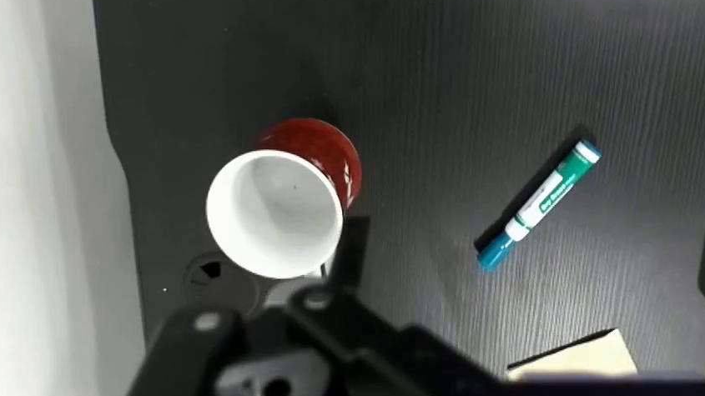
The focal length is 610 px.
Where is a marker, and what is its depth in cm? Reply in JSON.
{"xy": [584, 154], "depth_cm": 46.1}
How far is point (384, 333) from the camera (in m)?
0.099
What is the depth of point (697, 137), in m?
0.467
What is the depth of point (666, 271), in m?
0.506
